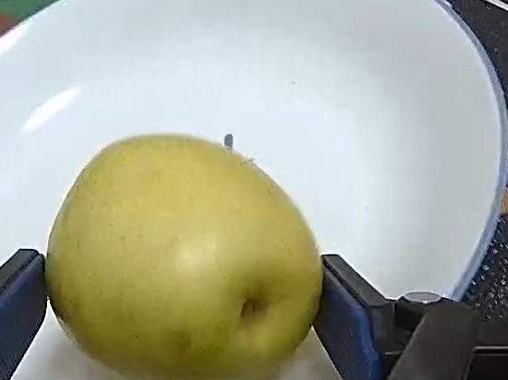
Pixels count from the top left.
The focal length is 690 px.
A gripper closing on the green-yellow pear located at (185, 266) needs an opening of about 52 millimetres.
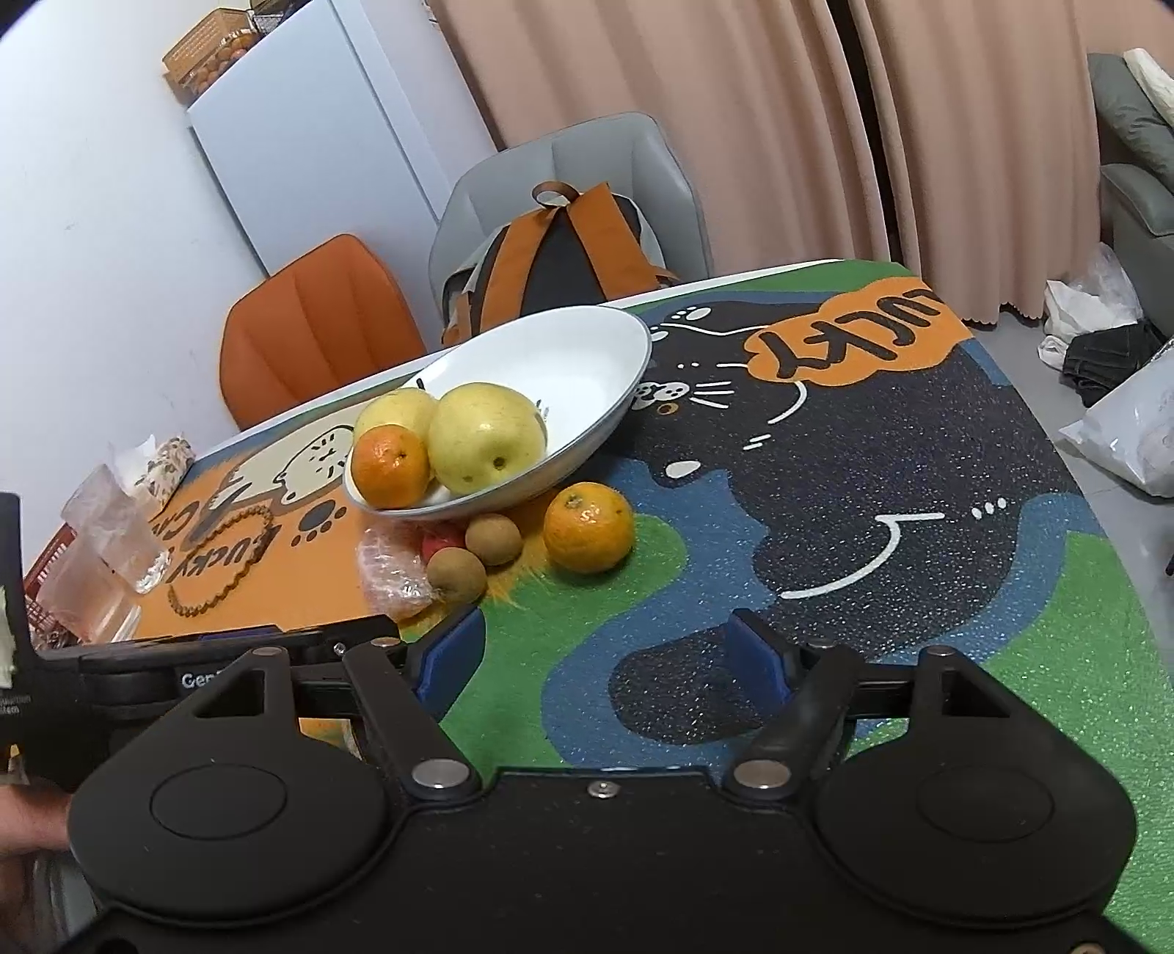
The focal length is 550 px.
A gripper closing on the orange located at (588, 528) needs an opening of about 37 millimetres.
